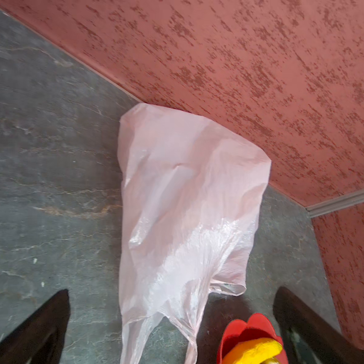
Relative to the end effector, the pale-pink plastic bag at pixel <186, 207> falls on the right.
In the gripper's forward direction, the gap from the tips to the pale-pink plastic bag at pixel <186, 207> measures 6.8 inches.
